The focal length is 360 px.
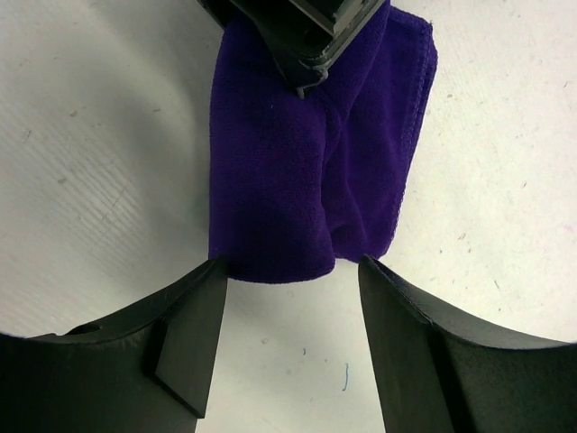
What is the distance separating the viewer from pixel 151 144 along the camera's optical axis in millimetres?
175

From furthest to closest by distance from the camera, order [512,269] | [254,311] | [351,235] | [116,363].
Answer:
[512,269], [254,311], [351,235], [116,363]

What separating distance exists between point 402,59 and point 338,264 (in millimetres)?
125

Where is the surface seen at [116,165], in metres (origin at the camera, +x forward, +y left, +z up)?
(0.172, 0.088, 0.028)

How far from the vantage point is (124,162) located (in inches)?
6.83

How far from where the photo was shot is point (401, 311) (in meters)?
0.090

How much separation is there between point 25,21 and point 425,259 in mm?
257

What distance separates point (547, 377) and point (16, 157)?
20.0cm

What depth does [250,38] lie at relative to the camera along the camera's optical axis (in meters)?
0.135

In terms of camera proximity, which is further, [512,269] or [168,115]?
[512,269]

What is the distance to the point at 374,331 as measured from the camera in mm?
123

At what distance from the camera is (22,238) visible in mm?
167

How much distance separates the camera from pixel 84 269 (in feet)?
0.591

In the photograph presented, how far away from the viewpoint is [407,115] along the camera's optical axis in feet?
0.629

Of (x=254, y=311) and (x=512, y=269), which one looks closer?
(x=254, y=311)

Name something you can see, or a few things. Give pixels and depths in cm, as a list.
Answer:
- white table [90,162]: 16.8 cm

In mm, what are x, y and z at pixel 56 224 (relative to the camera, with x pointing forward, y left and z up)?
(170, 116, -1)

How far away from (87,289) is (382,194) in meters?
0.165
